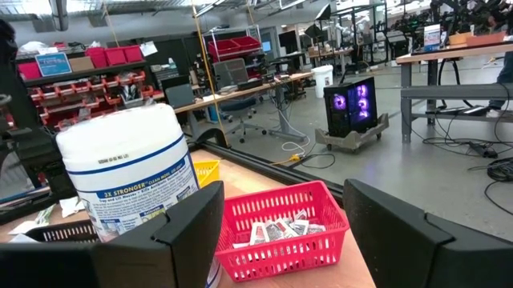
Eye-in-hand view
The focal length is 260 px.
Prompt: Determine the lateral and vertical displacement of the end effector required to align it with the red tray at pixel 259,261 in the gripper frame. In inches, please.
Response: 0.3 in to the left, 6.5 in down.

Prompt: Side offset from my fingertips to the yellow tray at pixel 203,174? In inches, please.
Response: 4.6 in to the left.

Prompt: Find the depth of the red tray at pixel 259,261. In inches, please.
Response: 11.3 in.

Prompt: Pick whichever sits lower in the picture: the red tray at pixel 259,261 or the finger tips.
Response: The red tray at pixel 259,261.

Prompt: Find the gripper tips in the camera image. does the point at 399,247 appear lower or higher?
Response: Lower.

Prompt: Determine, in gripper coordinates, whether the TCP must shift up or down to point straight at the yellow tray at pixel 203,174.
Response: Down.

